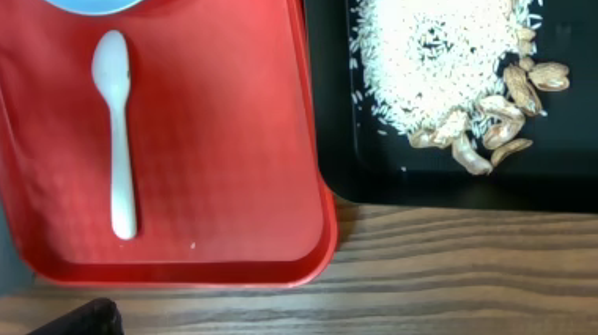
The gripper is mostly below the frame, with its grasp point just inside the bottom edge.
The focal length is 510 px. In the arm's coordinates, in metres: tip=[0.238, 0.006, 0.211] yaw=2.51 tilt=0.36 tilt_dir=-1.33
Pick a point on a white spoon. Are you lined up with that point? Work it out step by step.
White spoon: pixel (110, 63)
Going straight down, the gripper lands at: (472, 128)
Gap right in the picture ≈ -0.257 m
Gap up in the picture ≈ 0.033 m
Picture right, in the arm's axes = (cos(yaw), sin(yaw)) = (cos(2.51), sin(2.51)) = (-0.807, 0.590)
Picture up, in the arm's axes = (-sin(yaw), cos(yaw)) = (-0.590, -0.807)
Move = gap right · picture right + gap up · picture up = -0.257 · (-0.807, 0.590) + 0.033 · (-0.590, -0.807) = (0.188, -0.178) m
Goal = tip + move = (0.238, 0.006) + (0.188, -0.178) = (0.426, -0.172) m
Distance to move = √(0.188² + (-0.178)²) = 0.259 m
Lined up (within 0.02 m)? 0.259 ≥ 0.02, so no
